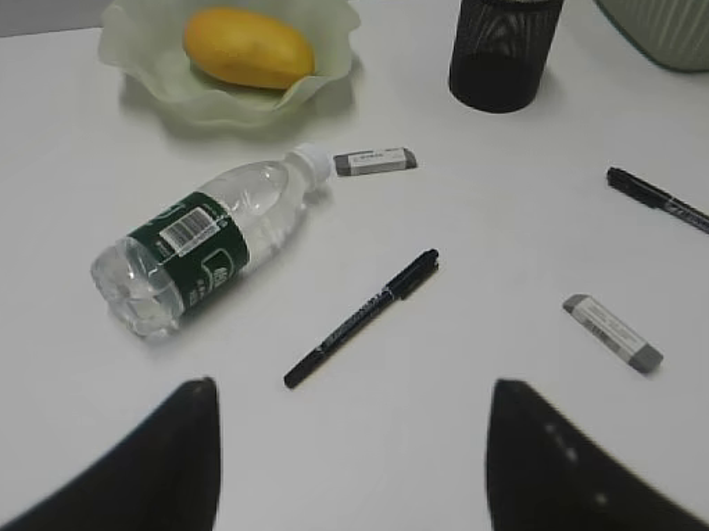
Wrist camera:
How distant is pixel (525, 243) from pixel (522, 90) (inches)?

About 5.9 in, straight-line.

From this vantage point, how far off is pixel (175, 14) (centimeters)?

It's 59.2 cm away.

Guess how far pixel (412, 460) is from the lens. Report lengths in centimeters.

That's 37.6 cm.

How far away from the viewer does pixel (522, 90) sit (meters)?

Approximately 0.557 m.

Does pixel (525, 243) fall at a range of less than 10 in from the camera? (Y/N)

N.

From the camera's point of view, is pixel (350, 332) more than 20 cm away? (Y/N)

Y.

